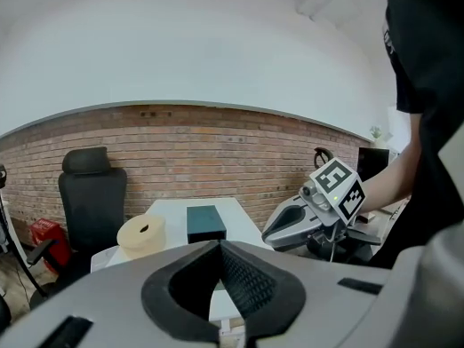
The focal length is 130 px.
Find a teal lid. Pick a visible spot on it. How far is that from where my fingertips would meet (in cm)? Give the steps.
Where the fingertips would meet: pixel (226, 234), depth ≈ 11.0 cm
Teal lid: pixel (206, 222), depth ≈ 54.7 cm
Ahead = object depth - fingertip depth = 54.7 - 11.0 = 43.7 cm
Right of the fingertips ≈ -5.2 cm
Down from the fingertips ≈ 15.7 cm
Total distance = √(ahead² + right² + down²) = √(43.7² + (-5.2)² + 15.7²) = 46.7 cm
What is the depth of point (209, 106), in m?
0.880
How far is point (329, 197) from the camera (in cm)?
16.9
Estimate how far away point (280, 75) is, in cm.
88.5
